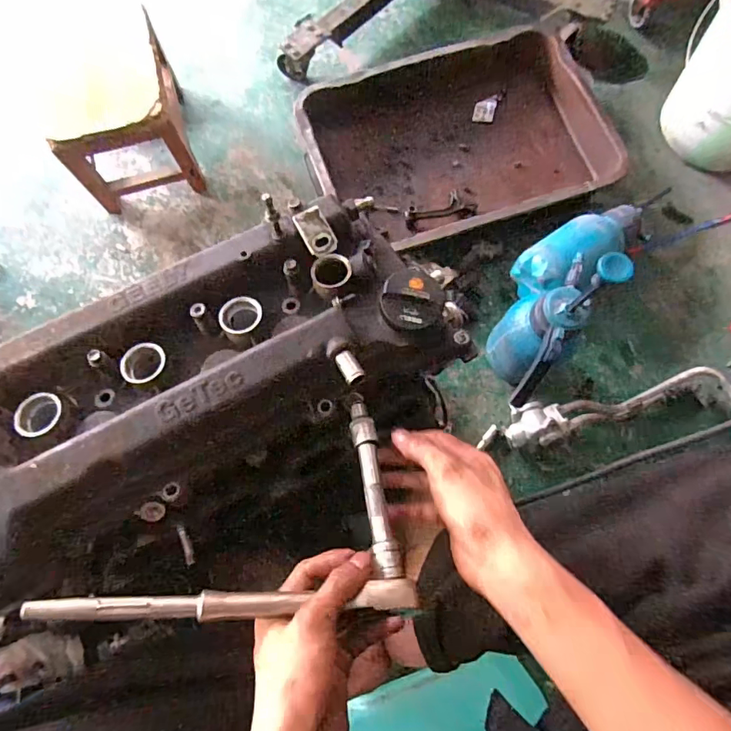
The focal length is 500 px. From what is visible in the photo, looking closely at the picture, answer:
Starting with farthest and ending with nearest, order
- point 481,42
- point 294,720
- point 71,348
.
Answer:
point 481,42 → point 71,348 → point 294,720

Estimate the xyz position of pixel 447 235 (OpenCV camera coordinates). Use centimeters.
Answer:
(17.3, -27.4, 104.8)

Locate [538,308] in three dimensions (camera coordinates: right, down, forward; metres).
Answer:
(0.276, -0.090, 0.794)

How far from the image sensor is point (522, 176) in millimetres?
1187

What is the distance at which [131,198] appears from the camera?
1148 millimetres

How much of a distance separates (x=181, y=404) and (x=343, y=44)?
1.191m

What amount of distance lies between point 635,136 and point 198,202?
3.591 feet

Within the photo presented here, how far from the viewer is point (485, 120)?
1.204 m

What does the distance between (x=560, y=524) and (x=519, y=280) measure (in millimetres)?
689

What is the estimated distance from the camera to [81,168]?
1010mm

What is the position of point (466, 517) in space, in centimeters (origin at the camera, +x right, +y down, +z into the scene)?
(6.6, 9.9, 32.3)

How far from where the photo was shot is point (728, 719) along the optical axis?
10.55 inches

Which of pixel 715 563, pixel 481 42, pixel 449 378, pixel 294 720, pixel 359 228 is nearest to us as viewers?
pixel 294 720

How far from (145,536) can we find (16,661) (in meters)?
0.191

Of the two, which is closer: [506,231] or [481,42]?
[506,231]

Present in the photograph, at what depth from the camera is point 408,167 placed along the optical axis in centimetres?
118.4

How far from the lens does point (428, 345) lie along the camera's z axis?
1.511 ft

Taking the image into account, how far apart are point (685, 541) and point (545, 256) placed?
707 mm

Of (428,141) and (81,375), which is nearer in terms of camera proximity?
(81,375)

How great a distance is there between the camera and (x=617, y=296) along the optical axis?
1.118 m

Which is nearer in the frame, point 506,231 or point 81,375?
point 81,375

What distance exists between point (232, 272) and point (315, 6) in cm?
121.5

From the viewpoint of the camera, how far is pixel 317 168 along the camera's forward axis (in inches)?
41.06
